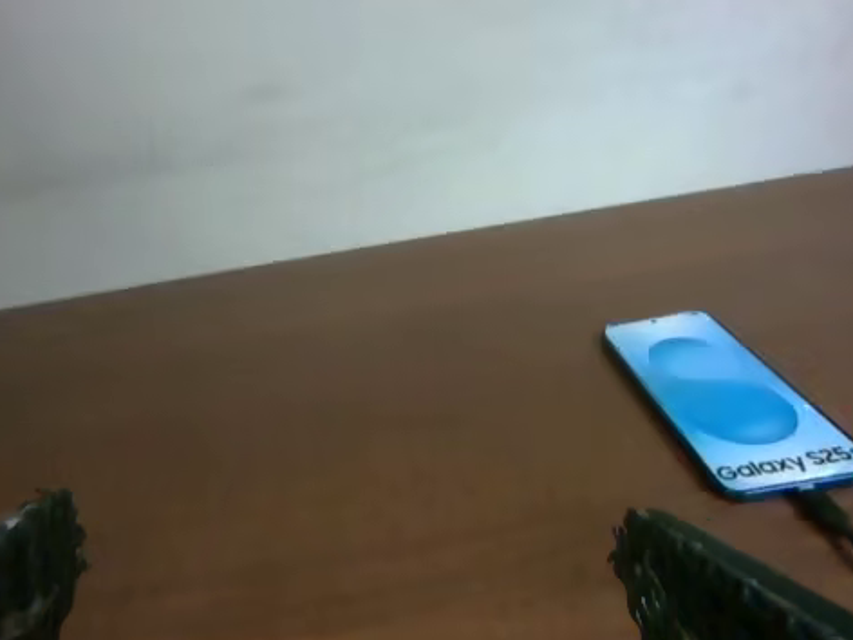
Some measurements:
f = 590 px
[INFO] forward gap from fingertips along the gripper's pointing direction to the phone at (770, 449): 0.170 m
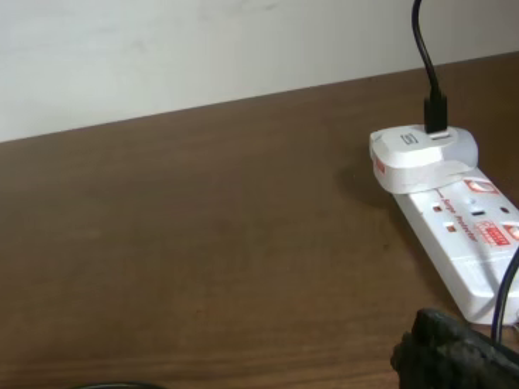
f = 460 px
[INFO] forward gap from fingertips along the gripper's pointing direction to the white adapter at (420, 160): 0.230 m
